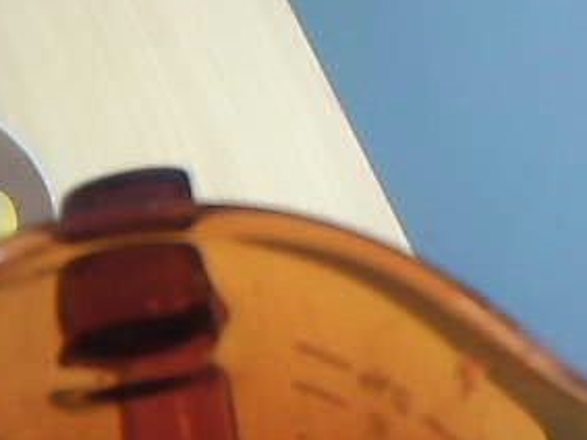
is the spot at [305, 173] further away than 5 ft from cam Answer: No
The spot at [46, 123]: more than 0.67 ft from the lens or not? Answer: Yes
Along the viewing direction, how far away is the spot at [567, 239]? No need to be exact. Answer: Maybe 6 ft.
